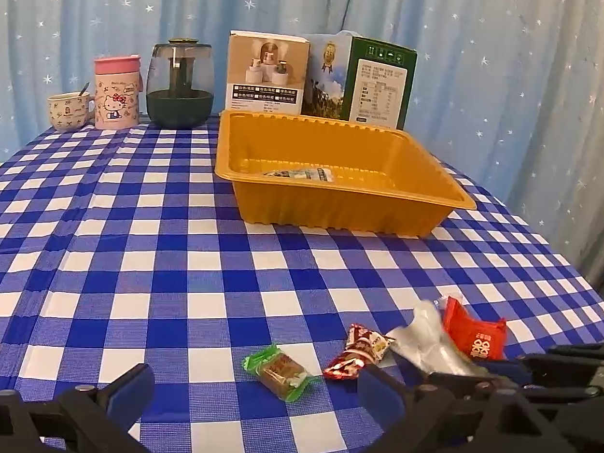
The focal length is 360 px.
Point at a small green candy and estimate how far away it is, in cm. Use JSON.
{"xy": [280, 370], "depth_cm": 20.7}
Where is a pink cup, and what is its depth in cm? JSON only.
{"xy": [118, 92], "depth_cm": 55.3}
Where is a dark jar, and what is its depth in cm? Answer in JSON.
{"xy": [181, 84], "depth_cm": 57.9}
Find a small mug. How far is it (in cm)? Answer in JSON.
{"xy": [70, 111], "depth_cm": 55.3}
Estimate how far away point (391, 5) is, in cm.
59.3
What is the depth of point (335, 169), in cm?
48.6
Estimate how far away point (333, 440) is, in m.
0.187
